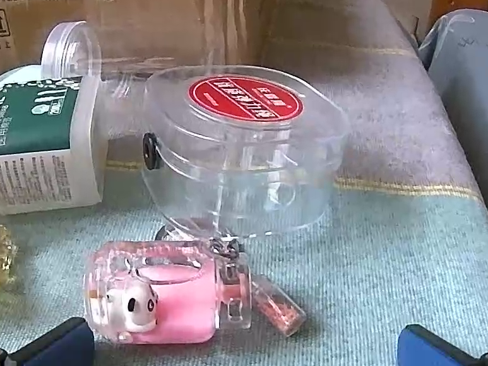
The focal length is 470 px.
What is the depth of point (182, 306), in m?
0.141
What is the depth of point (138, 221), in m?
0.193
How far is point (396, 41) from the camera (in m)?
0.336
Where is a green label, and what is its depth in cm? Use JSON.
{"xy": [16, 118], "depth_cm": 17.4}
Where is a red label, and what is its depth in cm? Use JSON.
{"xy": [233, 96], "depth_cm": 17.9}
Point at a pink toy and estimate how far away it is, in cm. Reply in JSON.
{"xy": [160, 292], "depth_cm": 14.1}
